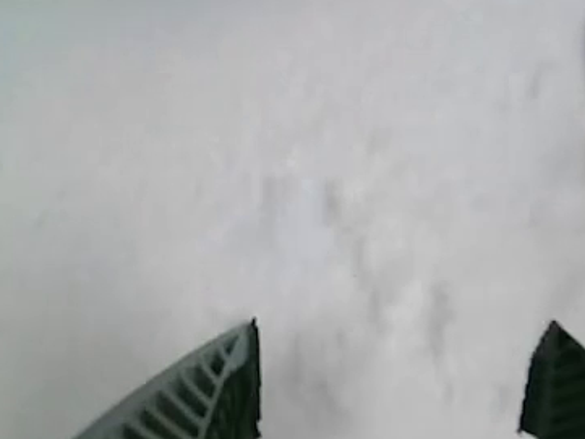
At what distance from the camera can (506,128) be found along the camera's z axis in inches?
8.01

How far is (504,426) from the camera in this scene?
0.564ft

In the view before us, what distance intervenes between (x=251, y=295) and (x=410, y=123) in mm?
66

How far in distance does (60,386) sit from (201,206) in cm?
6.1

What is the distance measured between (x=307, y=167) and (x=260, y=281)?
36mm

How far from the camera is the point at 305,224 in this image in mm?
203

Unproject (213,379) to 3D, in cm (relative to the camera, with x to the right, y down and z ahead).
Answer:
(-1.2, 2.4, 10.9)

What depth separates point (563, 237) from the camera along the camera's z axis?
188mm

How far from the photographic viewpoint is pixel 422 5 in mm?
226

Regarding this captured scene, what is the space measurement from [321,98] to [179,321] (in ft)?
0.254

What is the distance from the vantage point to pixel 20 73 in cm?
24.4

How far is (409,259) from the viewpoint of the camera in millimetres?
193

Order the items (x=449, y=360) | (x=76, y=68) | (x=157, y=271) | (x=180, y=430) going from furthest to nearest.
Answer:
(x=76, y=68)
(x=157, y=271)
(x=449, y=360)
(x=180, y=430)

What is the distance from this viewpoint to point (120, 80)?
0.235 metres

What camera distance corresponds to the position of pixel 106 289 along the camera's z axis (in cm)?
20.6

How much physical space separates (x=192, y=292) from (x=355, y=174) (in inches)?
2.20

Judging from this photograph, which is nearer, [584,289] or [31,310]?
[584,289]

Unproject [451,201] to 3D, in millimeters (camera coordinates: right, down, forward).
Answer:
(42, -5, 197)

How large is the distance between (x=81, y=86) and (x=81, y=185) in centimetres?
3.7

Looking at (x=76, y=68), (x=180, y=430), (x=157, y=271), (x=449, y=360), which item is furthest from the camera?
(x=76, y=68)

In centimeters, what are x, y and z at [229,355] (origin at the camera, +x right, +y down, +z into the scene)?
(-1.0, 2.1, 11.6)

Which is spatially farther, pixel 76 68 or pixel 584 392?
pixel 76 68

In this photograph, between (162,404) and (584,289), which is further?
(584,289)
